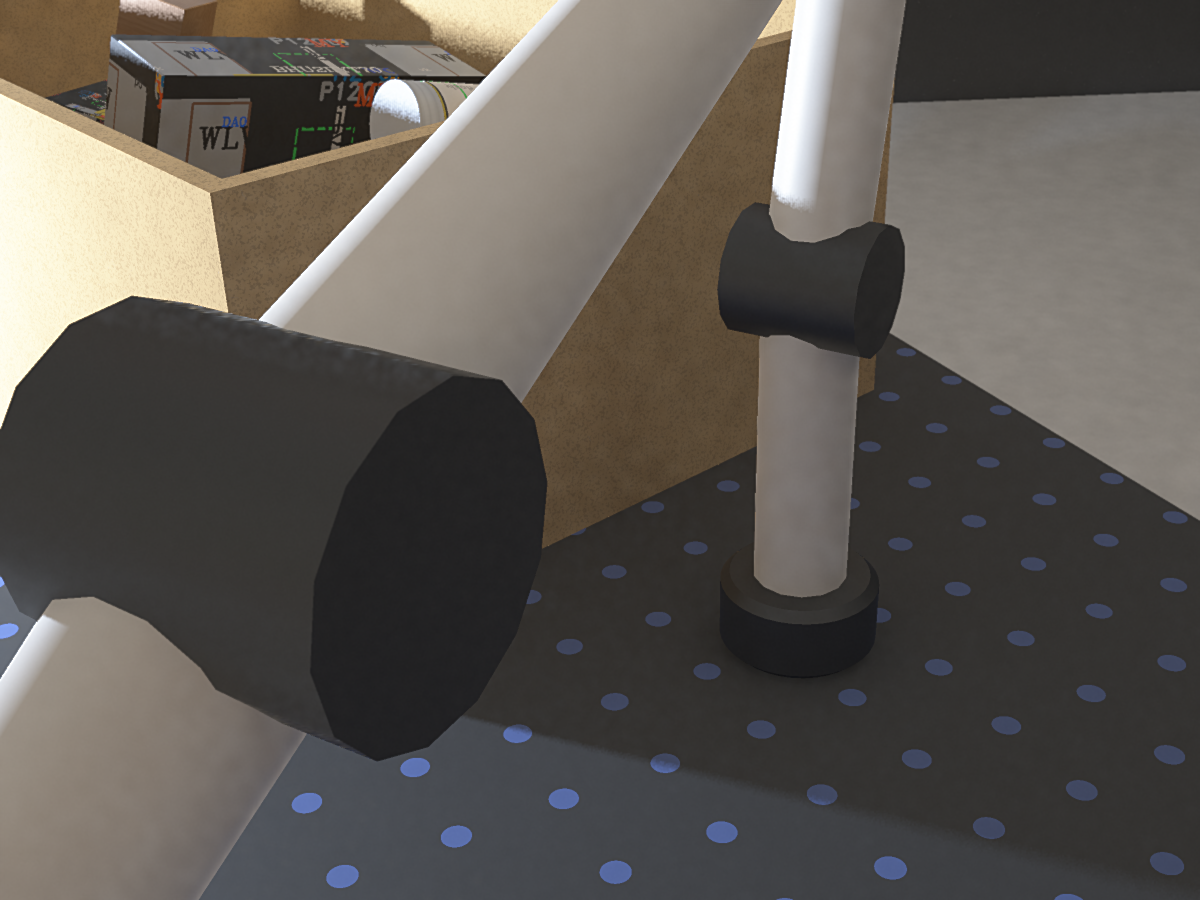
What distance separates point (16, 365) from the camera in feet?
2.679

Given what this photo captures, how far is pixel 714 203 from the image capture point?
0.756m

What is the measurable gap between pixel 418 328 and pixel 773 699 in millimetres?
455

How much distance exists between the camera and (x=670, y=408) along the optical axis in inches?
31.02

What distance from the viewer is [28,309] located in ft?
2.530

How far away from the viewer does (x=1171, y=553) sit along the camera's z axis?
2.432ft

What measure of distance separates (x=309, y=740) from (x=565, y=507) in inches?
7.36

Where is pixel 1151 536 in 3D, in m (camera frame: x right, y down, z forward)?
(0.271, 0.042, 0.755)

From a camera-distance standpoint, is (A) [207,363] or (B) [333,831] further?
(B) [333,831]

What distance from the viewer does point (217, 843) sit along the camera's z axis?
0.212 m

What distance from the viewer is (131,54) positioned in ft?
2.711

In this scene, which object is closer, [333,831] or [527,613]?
[333,831]

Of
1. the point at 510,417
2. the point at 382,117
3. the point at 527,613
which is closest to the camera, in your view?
the point at 510,417

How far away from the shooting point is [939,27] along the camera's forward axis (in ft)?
13.059

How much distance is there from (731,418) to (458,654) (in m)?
0.619

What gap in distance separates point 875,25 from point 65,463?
0.429 m

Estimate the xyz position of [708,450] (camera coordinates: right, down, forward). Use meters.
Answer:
(0.058, 0.000, 0.821)

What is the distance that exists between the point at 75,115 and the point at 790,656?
38.6cm

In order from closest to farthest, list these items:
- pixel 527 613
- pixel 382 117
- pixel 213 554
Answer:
pixel 213 554 < pixel 527 613 < pixel 382 117

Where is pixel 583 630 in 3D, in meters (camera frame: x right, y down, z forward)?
(-0.007, 0.082, 0.698)

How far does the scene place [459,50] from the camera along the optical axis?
108.2 centimetres

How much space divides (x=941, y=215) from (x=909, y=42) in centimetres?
87.8
